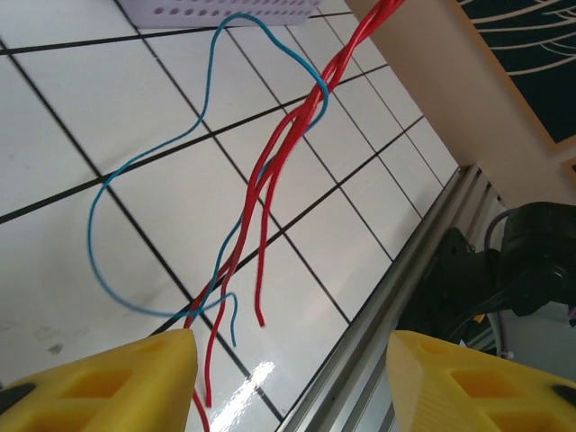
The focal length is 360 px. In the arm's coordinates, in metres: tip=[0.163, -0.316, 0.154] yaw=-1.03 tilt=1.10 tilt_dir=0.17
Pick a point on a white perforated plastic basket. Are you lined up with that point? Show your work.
White perforated plastic basket: pixel (148, 13)
Where the gripper would land if lowered straight down: (138, 384)
Offset right in the picture ≈ -0.053 m (measured parallel to the ground, though from here the point appears right of the landing spot)
Offset up in the picture ≈ 0.265 m
Picture right, in the arm's axes = (cos(yaw), sin(yaw)) = (cos(-1.03), sin(-1.03)) = (0.515, -0.857)
Picture up, in the arm's axes = (-sin(yaw), cos(yaw)) = (0.857, 0.515)
Move = offset right × picture right + offset up × picture up = -0.053 × (0.515, -0.857) + 0.265 × (0.857, 0.515) = (0.200, 0.182) m
New position = tip + move = (0.163, -0.316) + (0.200, 0.182) = (0.363, -0.134) m
Length of the move = √(0.200² + 0.182²) = 0.270 m
Lined up (within 0.02 m)? 0.270 ≥ 0.02, so no
